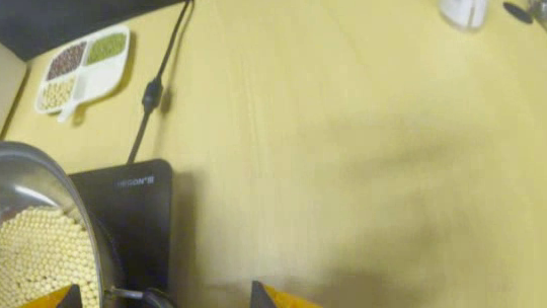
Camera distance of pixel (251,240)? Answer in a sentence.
Seen from the camera, pixel (251,240) lies at a depth of 26.3 centimeters.
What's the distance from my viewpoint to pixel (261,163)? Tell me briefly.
The z-distance from the camera to pixel (261,163) is 30.1 centimeters.
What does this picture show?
A light wooden table with a pot of pale round beans, a flat black appliance with a cord, and a white divided dish, seen from a gripper's camera.
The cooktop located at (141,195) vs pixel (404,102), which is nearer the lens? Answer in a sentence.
Of the cooktop located at (141,195) and pixel (404,102), the shallower in depth is the cooktop located at (141,195).
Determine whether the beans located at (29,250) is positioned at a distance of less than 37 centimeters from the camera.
yes
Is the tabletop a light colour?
Yes, it is light yellowish wood.
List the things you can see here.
Pot, pale beans, black cooktop, black cord, divided dish, table, gripper tips, whitish object at the top edge
